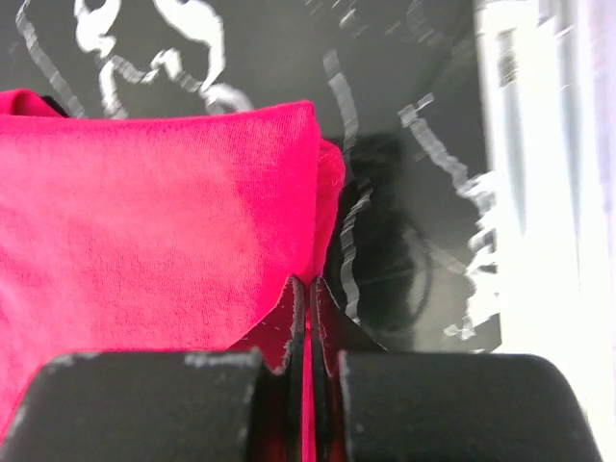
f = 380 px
What's the camera depth reading for the spot at [343, 98]?
(A) 16 cm (B) 8 cm (C) 30 cm
A

What's the camera depth reading for the spot at [74, 90]?
(A) 36 cm (B) 157 cm (C) 17 cm (D) 75 cm
C

What's the camera depth reading for the spot at [447, 41]?
(A) 15 cm (B) 7 cm (C) 32 cm (D) 3 cm
A

What's the camera depth reading for the spot at [30, 351]?
(A) 34 cm (B) 18 cm
B

What's the camera depth reading for the spot at [90, 237]?
(A) 33 cm (B) 15 cm (C) 7 cm (D) 3 cm
B

What's the camera depth reading for the spot at [544, 121]?
(A) 23 cm (B) 37 cm (C) 15 cm (D) 58 cm
C

How far from the camera would you say the spot at [325, 271] is?
(A) 17 cm (B) 46 cm (C) 76 cm (D) 28 cm
A

